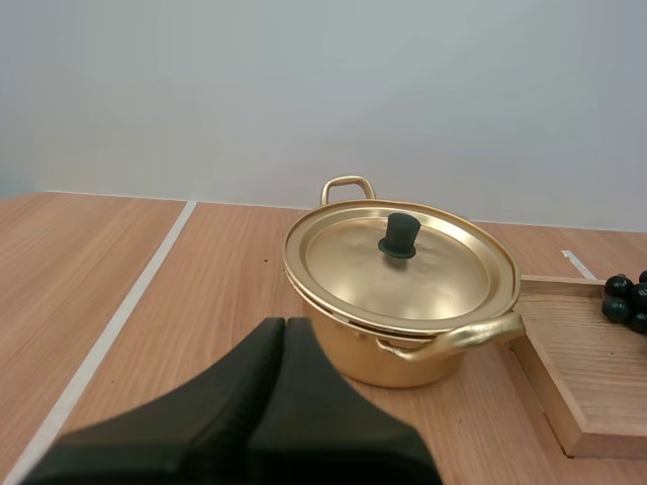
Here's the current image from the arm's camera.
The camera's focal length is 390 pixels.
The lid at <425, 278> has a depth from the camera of 10.4 inches.
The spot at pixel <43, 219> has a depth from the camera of 17.0 inches.
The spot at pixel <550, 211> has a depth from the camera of 19.7 inches.
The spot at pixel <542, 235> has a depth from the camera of 19.3 inches.
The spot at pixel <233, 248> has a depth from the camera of 16.3 inches.
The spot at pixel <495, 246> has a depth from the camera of 12.1 inches.
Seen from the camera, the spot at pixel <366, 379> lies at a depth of 10.6 inches.
